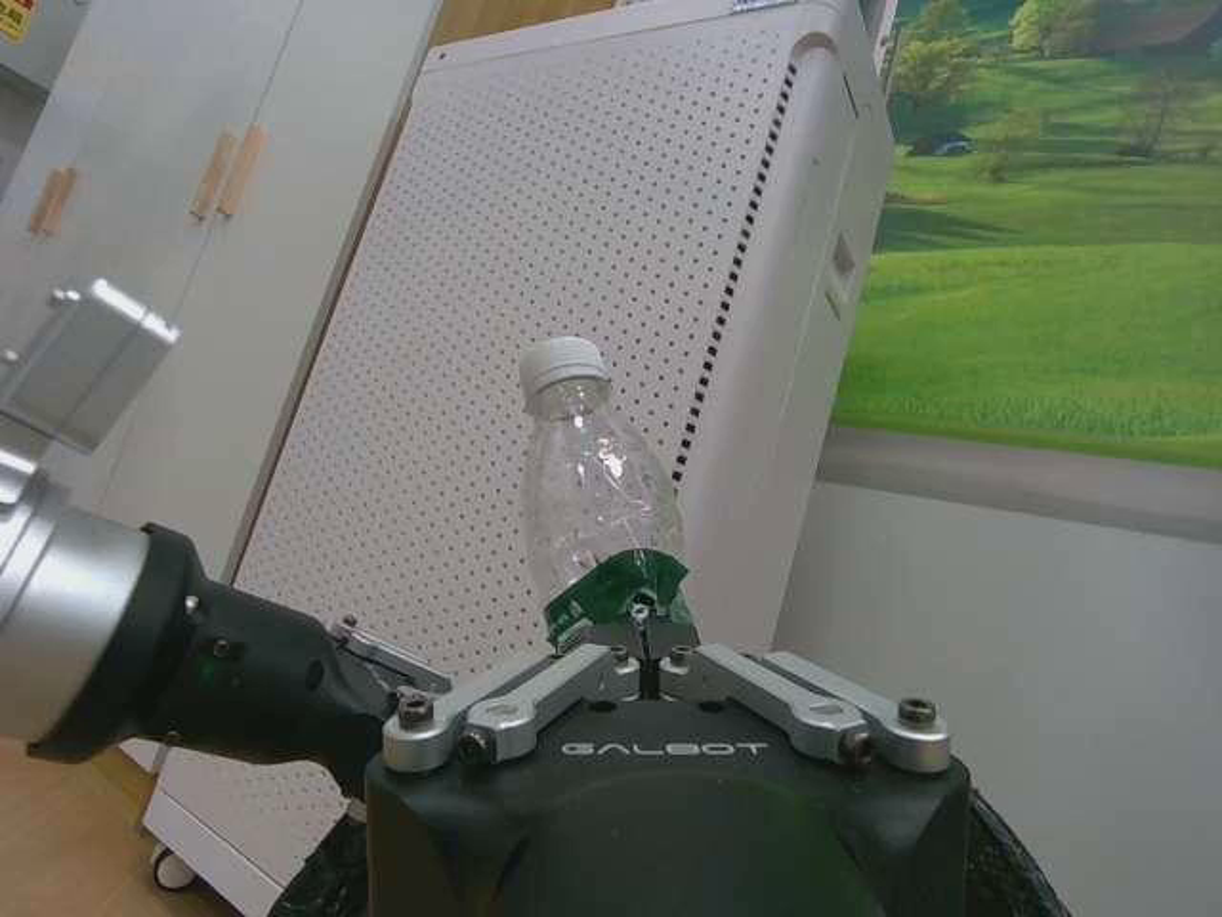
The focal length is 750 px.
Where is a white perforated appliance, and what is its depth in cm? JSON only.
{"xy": [652, 180], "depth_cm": 70.9}
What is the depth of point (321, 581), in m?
0.781
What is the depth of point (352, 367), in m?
0.858
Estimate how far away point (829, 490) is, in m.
1.062
